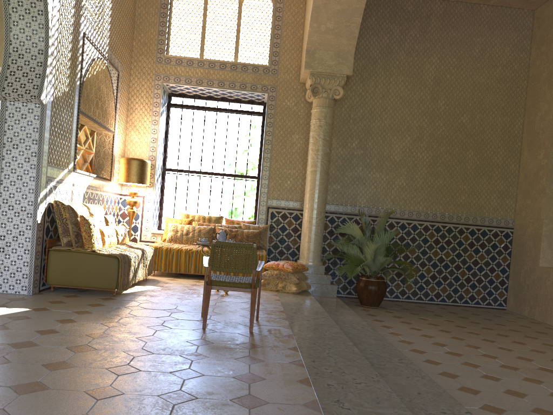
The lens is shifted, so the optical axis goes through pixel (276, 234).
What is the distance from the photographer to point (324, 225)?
12.3m

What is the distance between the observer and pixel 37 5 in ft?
24.7

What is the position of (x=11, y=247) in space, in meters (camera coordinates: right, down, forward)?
(-4.30, 0.22, 7.75)

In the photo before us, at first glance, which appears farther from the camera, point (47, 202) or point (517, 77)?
point (517, 77)

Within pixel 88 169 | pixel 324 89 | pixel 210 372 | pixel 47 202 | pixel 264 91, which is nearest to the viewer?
pixel 210 372

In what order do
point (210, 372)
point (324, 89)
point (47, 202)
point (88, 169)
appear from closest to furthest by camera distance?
point (210, 372)
point (47, 202)
point (88, 169)
point (324, 89)

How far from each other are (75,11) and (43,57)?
5.29ft

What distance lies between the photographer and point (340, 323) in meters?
8.61

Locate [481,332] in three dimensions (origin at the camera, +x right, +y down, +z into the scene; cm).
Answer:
(425, 202, 988)

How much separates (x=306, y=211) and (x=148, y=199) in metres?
4.23

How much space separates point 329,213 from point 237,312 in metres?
5.88

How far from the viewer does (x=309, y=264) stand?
1209cm

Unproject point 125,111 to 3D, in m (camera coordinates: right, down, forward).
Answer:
(-3.94, -3.20, 12.43)

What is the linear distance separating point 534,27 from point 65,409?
48.3 feet

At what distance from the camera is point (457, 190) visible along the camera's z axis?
13.2 m

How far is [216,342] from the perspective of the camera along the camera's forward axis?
5.84 m

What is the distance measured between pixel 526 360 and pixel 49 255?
320 inches

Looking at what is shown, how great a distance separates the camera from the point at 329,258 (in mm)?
13105

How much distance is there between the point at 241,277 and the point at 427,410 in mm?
3404

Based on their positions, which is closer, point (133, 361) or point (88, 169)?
point (133, 361)

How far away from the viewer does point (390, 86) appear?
13064 millimetres

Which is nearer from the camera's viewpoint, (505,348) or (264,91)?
(505,348)

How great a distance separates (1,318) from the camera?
612 centimetres
